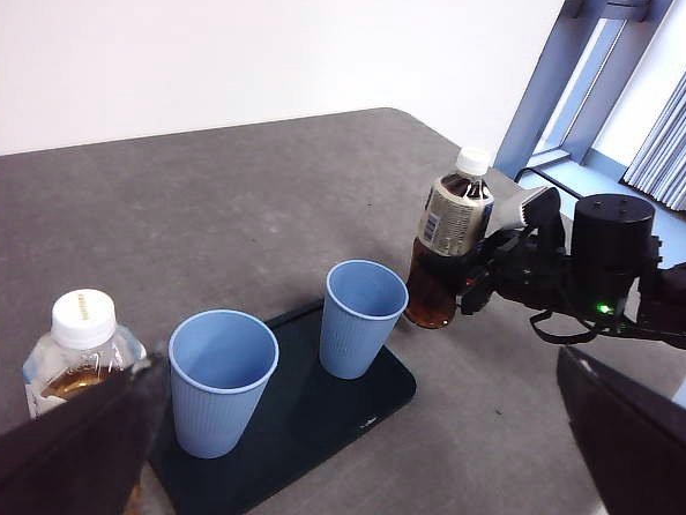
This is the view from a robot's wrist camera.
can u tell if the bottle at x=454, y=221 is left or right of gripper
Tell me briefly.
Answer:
The bottle at x=454, y=221? right.
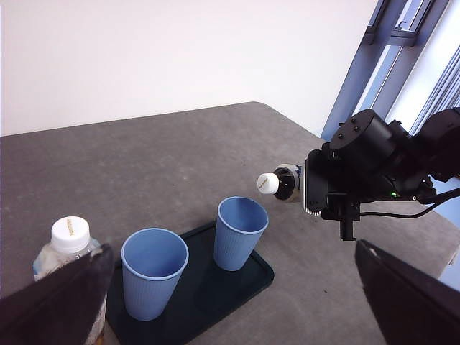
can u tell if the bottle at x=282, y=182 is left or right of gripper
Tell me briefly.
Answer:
The bottle at x=282, y=182? right.
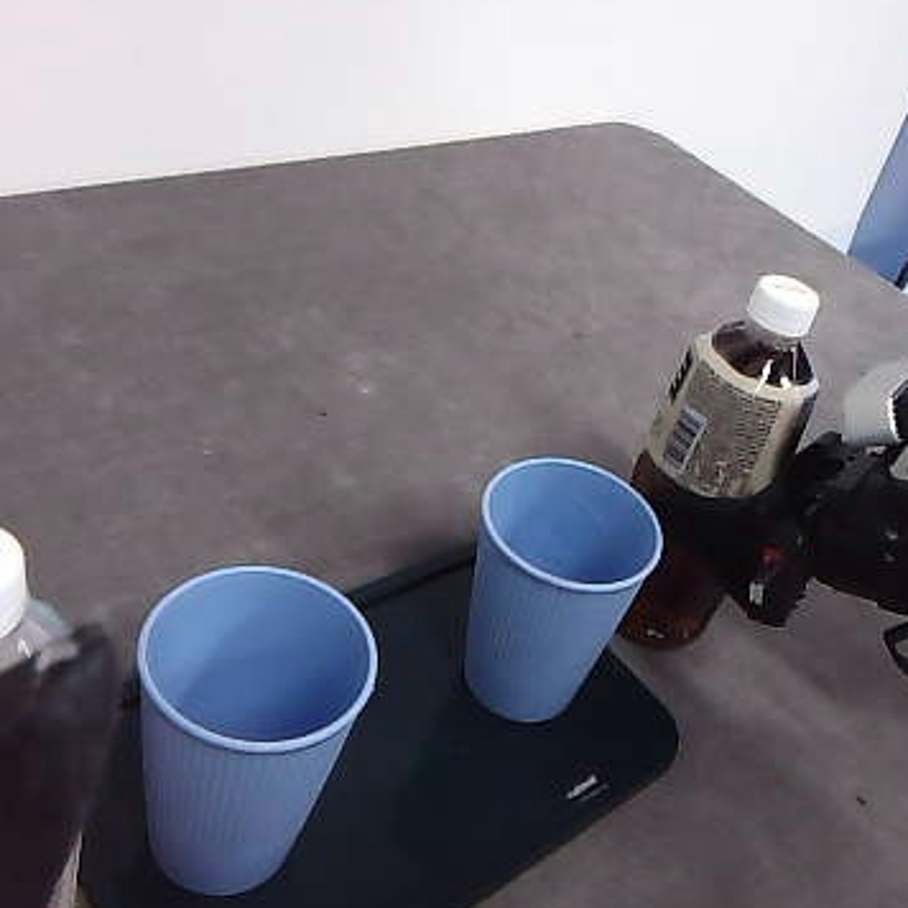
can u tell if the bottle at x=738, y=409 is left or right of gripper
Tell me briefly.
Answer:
The bottle at x=738, y=409? right.
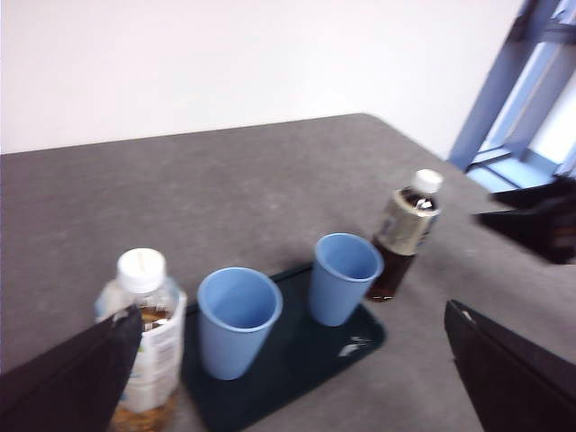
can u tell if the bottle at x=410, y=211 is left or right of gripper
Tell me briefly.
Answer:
The bottle at x=410, y=211? right.
